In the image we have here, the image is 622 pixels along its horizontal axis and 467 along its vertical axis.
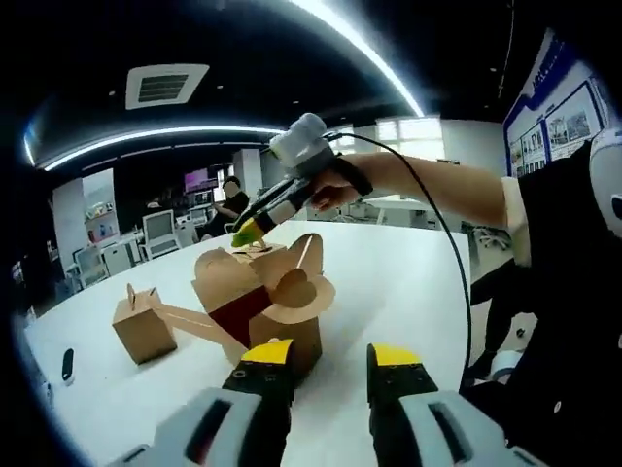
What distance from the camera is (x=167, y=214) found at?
194.8 centimetres

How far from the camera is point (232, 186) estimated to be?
96.30 inches

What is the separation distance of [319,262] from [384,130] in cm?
486.0

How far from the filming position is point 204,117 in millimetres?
2669

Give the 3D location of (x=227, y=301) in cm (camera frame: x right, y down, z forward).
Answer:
(-12.5, 6.5, 23.4)

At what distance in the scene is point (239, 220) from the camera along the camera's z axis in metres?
0.301

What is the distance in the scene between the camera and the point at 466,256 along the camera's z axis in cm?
50.3

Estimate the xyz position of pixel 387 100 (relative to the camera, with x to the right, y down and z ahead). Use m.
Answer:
(1.174, -2.865, 3.071)

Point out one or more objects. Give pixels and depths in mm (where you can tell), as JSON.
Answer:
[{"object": "black cable", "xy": [456, 251]}, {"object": "white worktop", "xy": [407, 292], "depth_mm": 376}, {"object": "closed box", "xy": [143, 322]}, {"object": "opened paper box", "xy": [262, 302], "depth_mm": 272}]

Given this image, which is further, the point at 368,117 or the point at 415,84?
the point at 368,117

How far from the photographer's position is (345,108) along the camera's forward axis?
353.8cm

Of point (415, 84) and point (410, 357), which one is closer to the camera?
point (410, 357)

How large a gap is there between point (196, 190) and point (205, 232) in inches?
34.64

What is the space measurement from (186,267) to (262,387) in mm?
729

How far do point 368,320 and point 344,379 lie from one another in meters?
0.122

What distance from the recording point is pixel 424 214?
3.074m

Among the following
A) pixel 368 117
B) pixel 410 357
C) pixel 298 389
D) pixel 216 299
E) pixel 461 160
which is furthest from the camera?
pixel 368 117

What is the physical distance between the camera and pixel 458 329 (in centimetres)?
25.0
